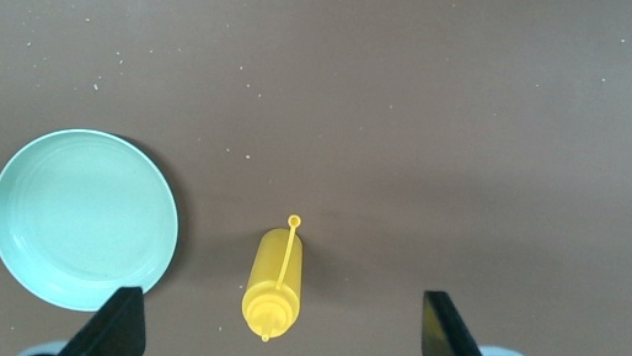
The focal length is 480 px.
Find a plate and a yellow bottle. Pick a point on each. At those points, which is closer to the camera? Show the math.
Plate: at (82, 205), depth ≈ 51.9 cm
Yellow bottle: at (271, 301), depth ≈ 38.1 cm
Depths: 38.1 < 51.9
Closer: yellow bottle
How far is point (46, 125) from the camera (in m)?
0.513
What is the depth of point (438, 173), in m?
0.521
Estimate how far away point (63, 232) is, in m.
0.522
